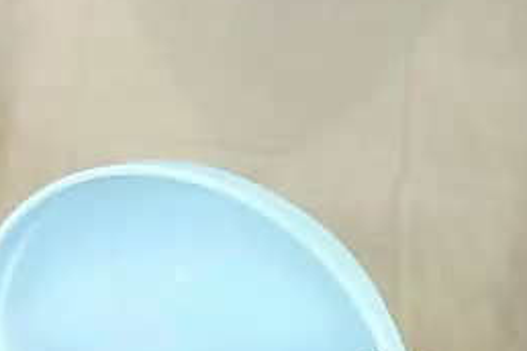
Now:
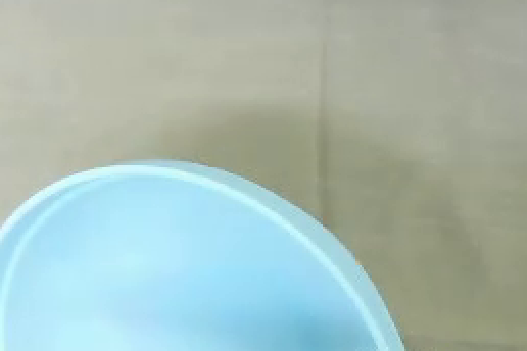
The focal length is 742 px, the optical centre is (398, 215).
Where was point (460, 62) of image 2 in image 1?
[485, 40]
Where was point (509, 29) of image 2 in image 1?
[509, 26]
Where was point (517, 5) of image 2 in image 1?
[514, 16]
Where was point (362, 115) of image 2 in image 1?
[436, 62]
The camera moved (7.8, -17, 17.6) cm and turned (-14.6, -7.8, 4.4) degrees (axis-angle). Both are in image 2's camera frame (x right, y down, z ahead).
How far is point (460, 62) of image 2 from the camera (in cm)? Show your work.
In image 1: (485, 40)
Lens distortion: small
Corrected for the turn = (485, 40) rotated by (14.6, 7.8, -4.4) degrees = (581, -197)
Parallax in y = -197 - 62 = -259 px
Pixels from centre = -197 - 215 = -412 px
Depth = (focal length × move down - pixels from centre × move ahead) / parallax = (742 × (-17) - (-412) × 17.6) / (-259) = (-12614 - (-7251.2)) / (-259) = -5362.8 / (-259) = 20.7 cm
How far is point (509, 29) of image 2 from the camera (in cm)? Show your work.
In image 1: (509, 26)
Lens distortion: small
Corrected for the turn = (509, 26) rotated by (14.6, 7.8, -4.4) degrees = (609, -218)
Parallax in y = -218 - 29 = -247 px
Pixels from centre = -218 - 215 = -433 px
Depth = (focal length × move down - pixels from centre × move ahead) / parallax = (742 × (-17) - (-433) × 17.6) / (-247) = (-12614 - (-7620.8)) / (-247) = -4993.2 / (-247) = 20.2 cm
